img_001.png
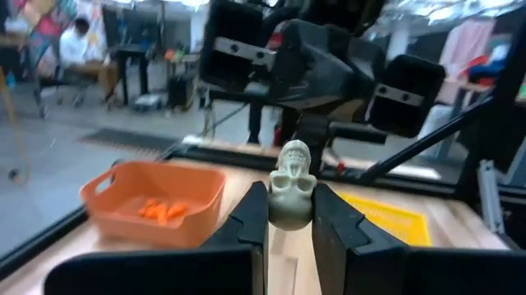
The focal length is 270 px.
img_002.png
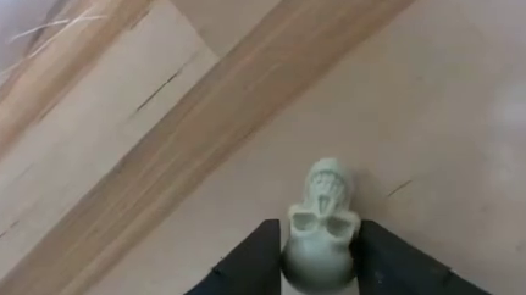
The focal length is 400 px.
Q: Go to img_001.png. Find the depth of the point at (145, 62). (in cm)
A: 416
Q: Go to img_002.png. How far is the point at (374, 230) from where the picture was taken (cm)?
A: 10
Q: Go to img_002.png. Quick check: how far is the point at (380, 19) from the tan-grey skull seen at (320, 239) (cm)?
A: 5
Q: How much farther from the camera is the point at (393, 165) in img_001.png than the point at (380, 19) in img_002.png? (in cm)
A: 52
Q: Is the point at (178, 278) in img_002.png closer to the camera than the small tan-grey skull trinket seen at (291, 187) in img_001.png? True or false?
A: false
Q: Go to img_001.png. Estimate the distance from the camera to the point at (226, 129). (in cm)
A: 352
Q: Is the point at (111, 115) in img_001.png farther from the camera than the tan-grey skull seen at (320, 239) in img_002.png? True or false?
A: true
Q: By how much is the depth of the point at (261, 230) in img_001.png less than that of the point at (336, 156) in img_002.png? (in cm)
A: 4
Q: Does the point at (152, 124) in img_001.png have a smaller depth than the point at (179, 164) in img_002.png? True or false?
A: false
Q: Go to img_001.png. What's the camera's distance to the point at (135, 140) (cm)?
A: 302
